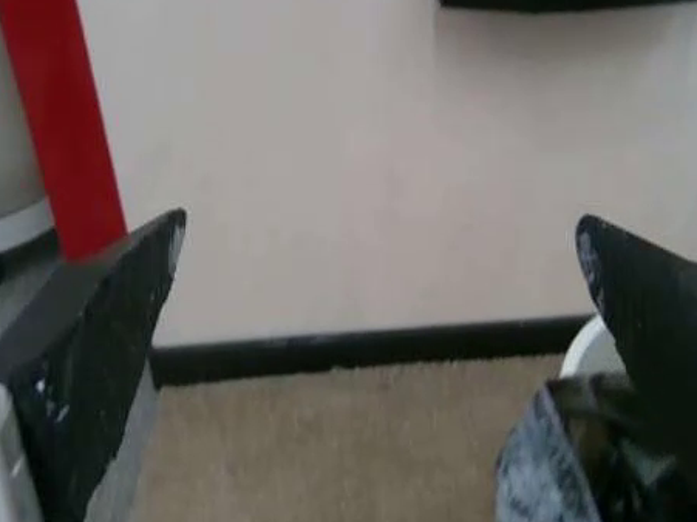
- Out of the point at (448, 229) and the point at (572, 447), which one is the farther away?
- The point at (448, 229)
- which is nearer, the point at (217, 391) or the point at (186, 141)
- The point at (186, 141)
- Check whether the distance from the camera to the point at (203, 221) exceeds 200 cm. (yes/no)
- No
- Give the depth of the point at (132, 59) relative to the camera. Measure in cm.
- 54.3 cm
